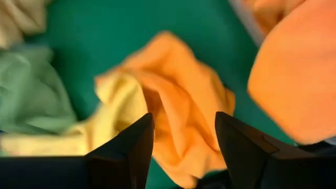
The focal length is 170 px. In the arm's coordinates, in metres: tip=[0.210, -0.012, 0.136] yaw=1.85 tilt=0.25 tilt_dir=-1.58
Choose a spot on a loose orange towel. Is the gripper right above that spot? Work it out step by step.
Loose orange towel: at (180, 107)
Spot straight below the gripper: (196, 86)
Offset right in the picture ≈ -0.018 m
Offset up in the picture ≈ -0.025 m
Picture right, in the arm's axes = (cos(yaw), sin(yaw)) = (cos(1.85), sin(1.85)) = (-0.276, 0.961)
Picture up, in the arm's axes = (-sin(yaw), cos(yaw)) = (-0.961, -0.276)
Move = offset right × picture right + offset up × picture up = -0.018 × (-0.276, 0.961) + (-0.025) × (-0.961, -0.276) = (0.029, -0.010) m
Goal = tip + move = (0.210, -0.012) + (0.029, -0.010) = (0.239, -0.022) m
Distance to move = √(0.029² + (-0.010)²) = 0.031 m
Lined up (within 0.02 m)? 0.031 ≥ 0.02, so no
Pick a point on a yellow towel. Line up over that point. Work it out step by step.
Yellow towel: at (113, 105)
Spot straight below the gripper: (196, 86)
Offset right in the picture ≈ -0.097 m
Offset up in the picture ≈ -0.023 m
Picture right, in the arm's axes = (cos(yaw), sin(yaw)) = (cos(1.85), sin(1.85)) = (-0.276, 0.961)
Picture up, in the arm's axes = (-sin(yaw), cos(yaw)) = (-0.961, -0.276)
Move = offset right × picture right + offset up × picture up = -0.097 × (-0.276, 0.961) + (-0.023) × (-0.961, -0.276) = (0.049, -0.087) m
Goal = tip + move = (0.210, -0.012) + (0.049, -0.087) = (0.259, -0.099) m
Distance to move = √(0.049² + (-0.087)²) = 0.100 m
Lined up before the move (within 0.02 m)? 0.100 ≥ 0.02, so no
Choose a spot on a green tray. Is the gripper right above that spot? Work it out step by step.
Green tray: at (105, 36)
Spot straight below the gripper: (196, 86)
Offset right in the picture ≈ -0.139 m
Offset up in the picture ≈ 0.059 m
Picture right, in the arm's axes = (cos(yaw), sin(yaw)) = (cos(1.85), sin(1.85)) = (-0.276, 0.961)
Picture up, in the arm's axes = (-sin(yaw), cos(yaw)) = (-0.961, -0.276)
Move = offset right × picture right + offset up × picture up = -0.139 × (-0.276, 0.961) + 0.059 × (-0.961, -0.276) = (-0.018, -0.150) m
Goal = tip + move = (0.210, -0.012) + (-0.018, -0.150) = (0.192, -0.162) m
Distance to move = √((-0.018)² + (-0.150)²) = 0.151 m
Lined up (within 0.02 m)? 0.151 ≥ 0.02, so no
